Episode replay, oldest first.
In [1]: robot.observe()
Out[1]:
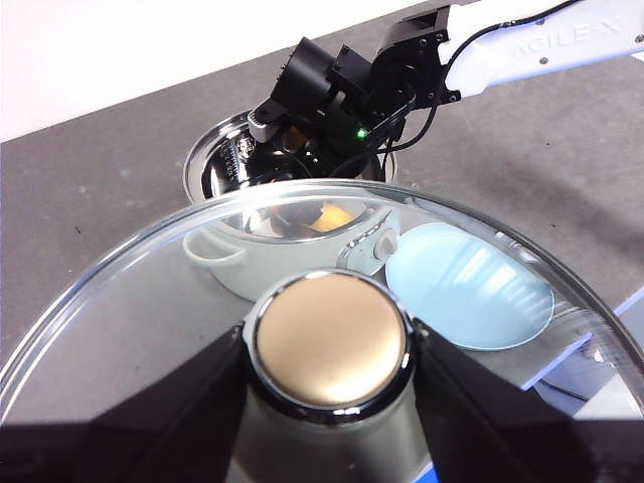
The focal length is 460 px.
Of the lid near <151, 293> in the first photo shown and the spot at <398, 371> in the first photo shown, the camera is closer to the spot at <398, 371> in the first photo shown.
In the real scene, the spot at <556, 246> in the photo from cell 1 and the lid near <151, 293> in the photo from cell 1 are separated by 504 millimetres, point to point.
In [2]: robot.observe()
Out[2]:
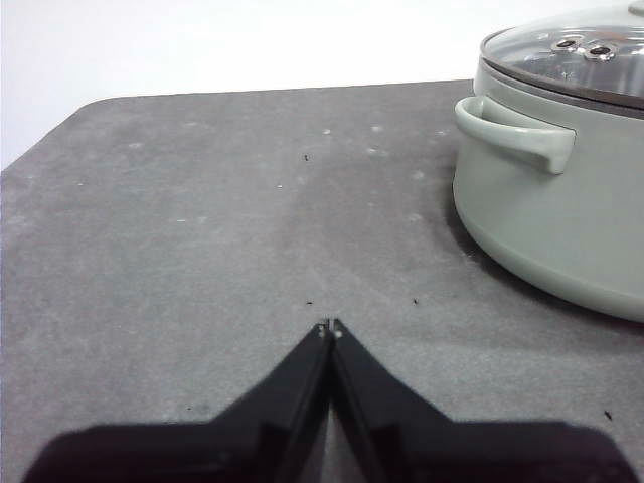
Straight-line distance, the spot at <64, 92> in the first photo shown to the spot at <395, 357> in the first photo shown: 869 millimetres.
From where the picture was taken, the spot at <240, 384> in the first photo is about 112 millimetres away.
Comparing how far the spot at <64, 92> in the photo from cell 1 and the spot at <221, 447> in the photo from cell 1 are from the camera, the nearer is the spot at <221, 447> in the photo from cell 1.
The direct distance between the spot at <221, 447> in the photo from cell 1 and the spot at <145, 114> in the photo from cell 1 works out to 828 millimetres.
